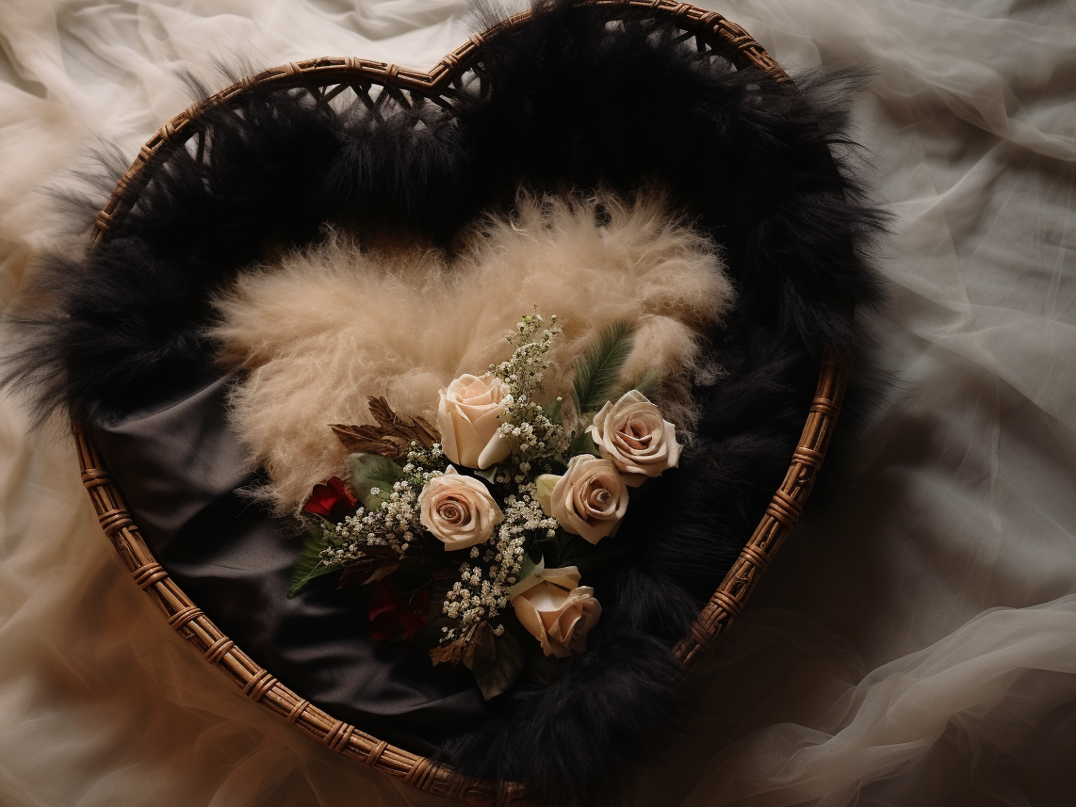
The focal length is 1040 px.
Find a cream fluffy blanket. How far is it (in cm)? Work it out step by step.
Position in the image: (455, 320)
Endpoints: (242, 377), (713, 255)
Size in pixels = sqrt((713 - 242)^2 + (377 - 255)^2) = 487 px
Physical size ≈ 32.6 cm
Distance = focal length * physical size / size in pixels = 1040 * 32.6 / 487 = 69.6 cm
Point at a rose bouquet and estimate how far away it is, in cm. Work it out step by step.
Position in the image: (492, 508)
Endpoints: (370, 619), (655, 376)
Size in pixels = sqrt((655 - 370)^2 + (619 - 376)^2) = 375 px
Physical size ≈ 23.0 cm
Distance = focal length * physical size / size in pixels = 1040 * 23.0 / 375 = 63.8 cm
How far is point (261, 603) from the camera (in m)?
0.650
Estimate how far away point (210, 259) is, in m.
0.726
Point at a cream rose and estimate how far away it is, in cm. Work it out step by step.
Position in the image: (635, 438)
Endpoints: (606, 404), (662, 471)
Size in pixels = sqrt((662 - 606)^2 + (471 - 404)^2) = 87 px
Physical size ≈ 5.2 cm
Distance = focal length * physical size / size in pixels = 1040 * 5.2 / 87 = 62.2 cm
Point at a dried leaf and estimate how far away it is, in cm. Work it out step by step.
Position in the image: (385, 431)
Endpoints: (334, 433), (437, 431)
Size in pixels = sqrt((437 - 334)^2 + (433 - 431)^2) = 103 px
Physical size ≈ 6.7 cm
Distance = focal length * physical size / size in pixels = 1040 * 6.7 / 103 = 67.7 cm
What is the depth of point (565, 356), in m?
0.692
